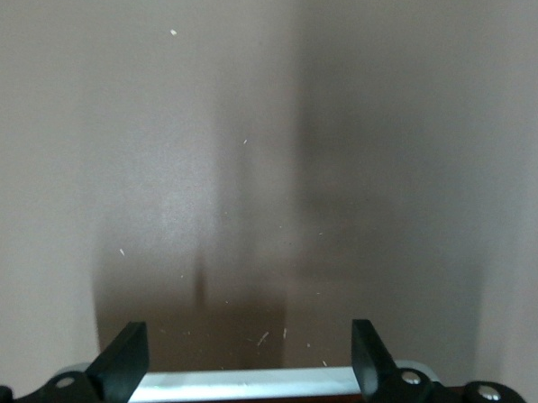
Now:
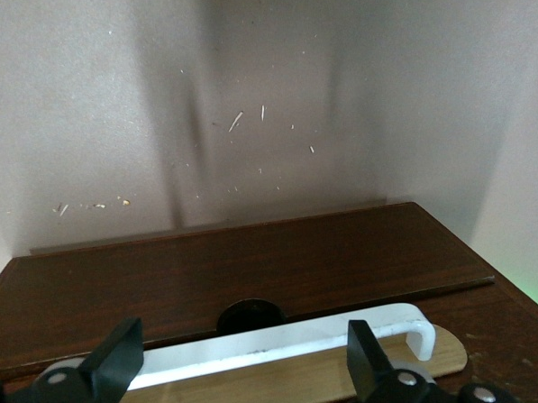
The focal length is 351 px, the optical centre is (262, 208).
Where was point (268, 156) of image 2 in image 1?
[287, 367]
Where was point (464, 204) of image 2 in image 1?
out of view
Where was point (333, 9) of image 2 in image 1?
[341, 267]
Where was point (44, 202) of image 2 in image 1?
hidden
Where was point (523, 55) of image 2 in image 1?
[503, 303]
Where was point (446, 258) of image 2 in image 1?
out of view
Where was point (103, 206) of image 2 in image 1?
hidden
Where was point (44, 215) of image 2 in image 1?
hidden
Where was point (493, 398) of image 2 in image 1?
on the gripper
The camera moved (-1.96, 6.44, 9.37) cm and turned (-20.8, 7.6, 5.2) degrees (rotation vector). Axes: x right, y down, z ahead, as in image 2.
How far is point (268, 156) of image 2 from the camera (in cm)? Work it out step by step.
Match in image 1: (287, 367)
Lens distortion: small
Corrected for the turn = (287, 367) rotated by (20.8, -7.6, -5.2) degrees = (247, 229)
Parallax in y = 229 - 156 = 73 px
Pixels from centre = 229 - 208 = 21 px
Depth = (focal length * move down - pixels from centre * move ahead) / parallax = (351 * 6.44 - 21 * 9.37) / 73 = (2260.44 - 196.77) / 73 = 2063.67 / 73 = 28.3 cm
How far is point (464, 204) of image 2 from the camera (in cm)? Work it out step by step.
Match in image 1: out of view, so can't triangulate
Depth by eye ~ 33.7 cm
